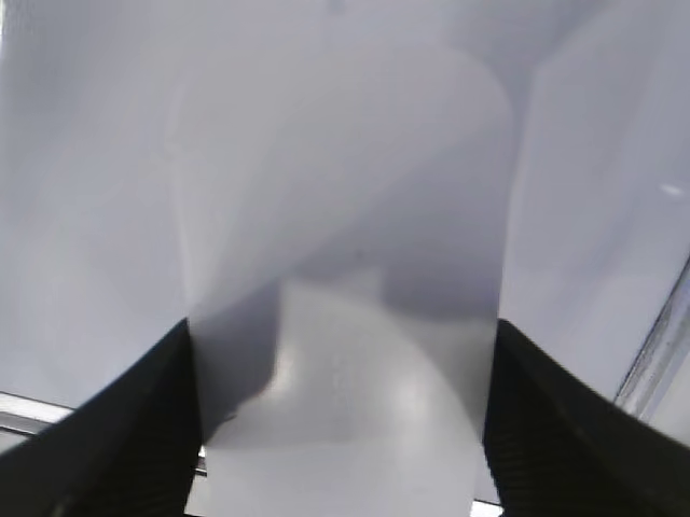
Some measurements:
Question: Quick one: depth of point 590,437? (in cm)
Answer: 7.3 centimeters.

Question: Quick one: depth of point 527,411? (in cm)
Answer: 9.0 centimeters.

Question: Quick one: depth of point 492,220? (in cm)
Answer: 21.9 centimeters.

